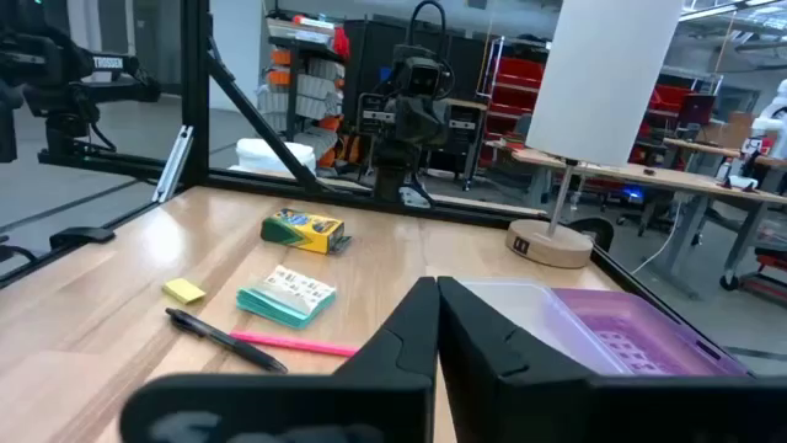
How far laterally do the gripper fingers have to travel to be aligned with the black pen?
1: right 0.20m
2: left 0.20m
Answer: 2
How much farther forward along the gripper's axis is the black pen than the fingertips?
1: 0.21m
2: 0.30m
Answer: 1
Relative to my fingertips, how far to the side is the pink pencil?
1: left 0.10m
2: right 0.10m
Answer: 1
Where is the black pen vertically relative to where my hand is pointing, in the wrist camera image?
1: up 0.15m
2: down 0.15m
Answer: 2
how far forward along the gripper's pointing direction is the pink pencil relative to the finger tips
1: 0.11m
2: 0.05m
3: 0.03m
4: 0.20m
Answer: 4
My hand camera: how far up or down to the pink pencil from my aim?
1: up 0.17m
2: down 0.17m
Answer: 2
